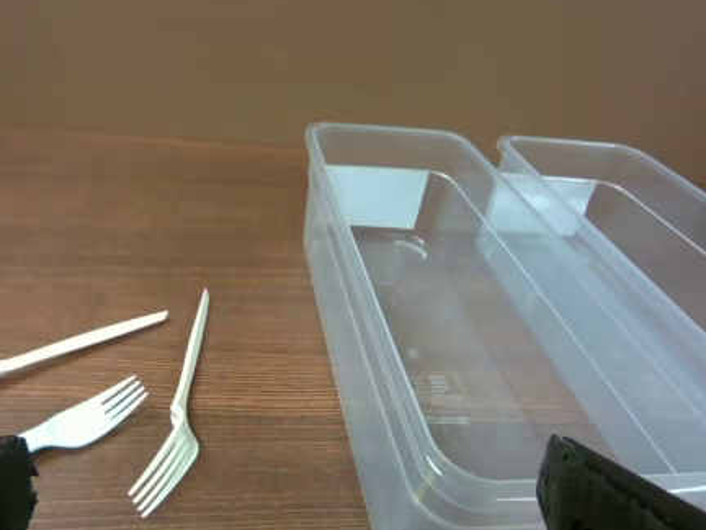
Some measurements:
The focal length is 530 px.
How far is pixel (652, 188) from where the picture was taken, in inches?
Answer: about 18.2 in
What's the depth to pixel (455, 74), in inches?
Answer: about 23.7 in
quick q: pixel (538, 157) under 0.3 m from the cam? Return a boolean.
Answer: false
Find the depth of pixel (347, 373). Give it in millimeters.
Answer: about 298 mm
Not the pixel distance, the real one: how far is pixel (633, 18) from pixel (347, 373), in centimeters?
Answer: about 52.9 cm
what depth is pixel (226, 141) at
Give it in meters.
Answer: about 0.605 m
